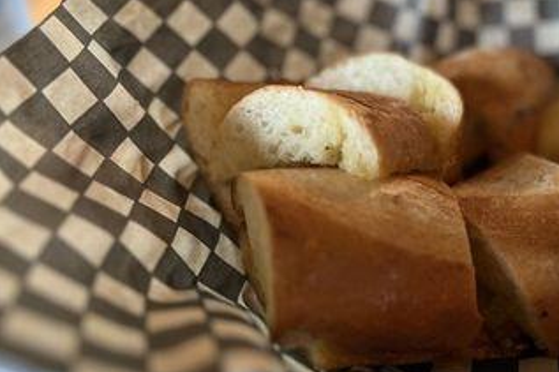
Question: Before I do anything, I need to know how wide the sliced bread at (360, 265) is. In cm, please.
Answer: 5.6 cm.

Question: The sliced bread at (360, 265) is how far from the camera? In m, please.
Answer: 0.345 m.

